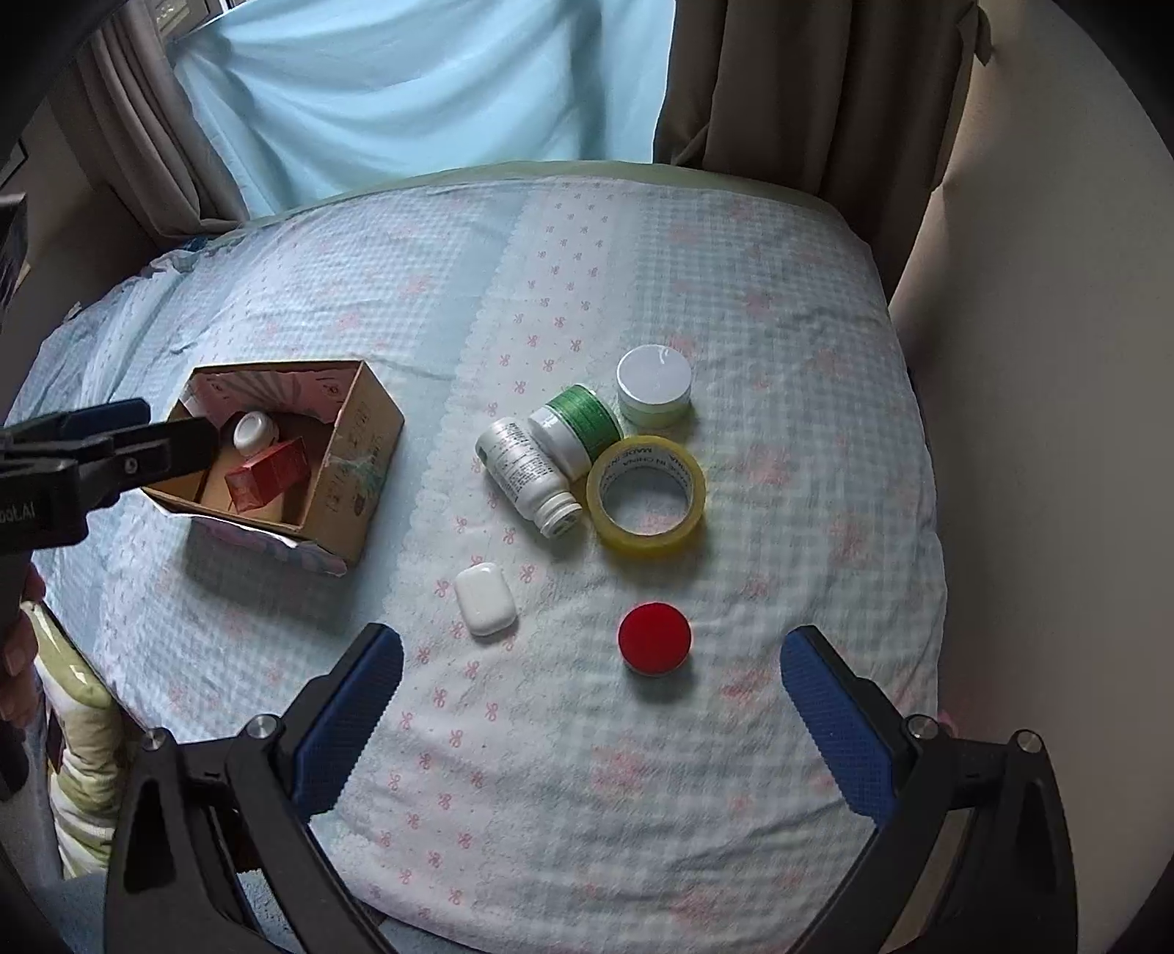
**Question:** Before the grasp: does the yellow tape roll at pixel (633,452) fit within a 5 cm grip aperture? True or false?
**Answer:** False

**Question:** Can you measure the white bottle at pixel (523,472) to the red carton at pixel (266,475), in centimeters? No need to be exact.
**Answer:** I get 25 cm.

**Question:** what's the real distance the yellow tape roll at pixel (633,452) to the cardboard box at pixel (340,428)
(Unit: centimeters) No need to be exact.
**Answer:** approx 25 cm

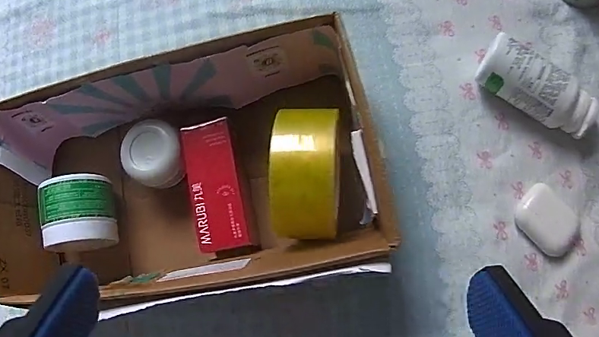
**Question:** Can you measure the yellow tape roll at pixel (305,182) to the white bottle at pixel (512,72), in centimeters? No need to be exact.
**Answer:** I get 19 cm.

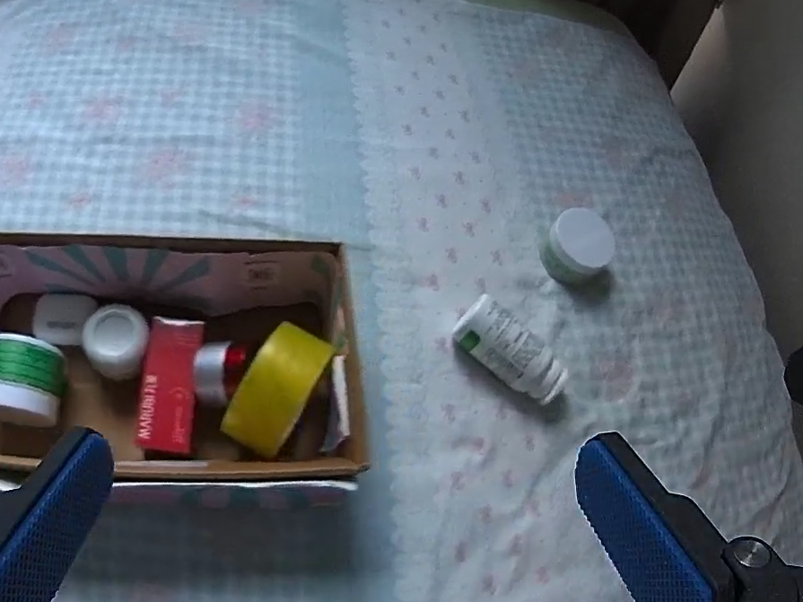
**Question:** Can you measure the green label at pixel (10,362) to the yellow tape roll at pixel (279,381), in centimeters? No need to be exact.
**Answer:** I get 20 cm.

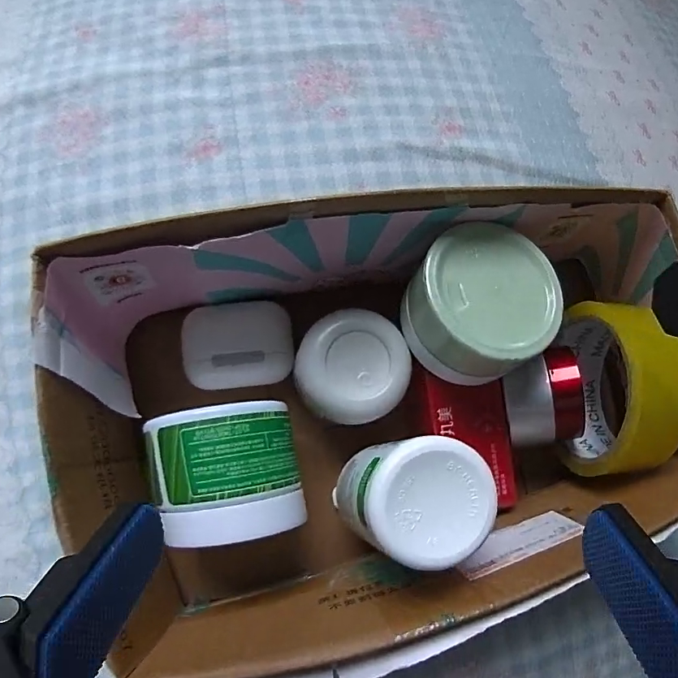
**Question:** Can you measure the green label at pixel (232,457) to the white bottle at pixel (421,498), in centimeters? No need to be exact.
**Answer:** I get 8 cm.

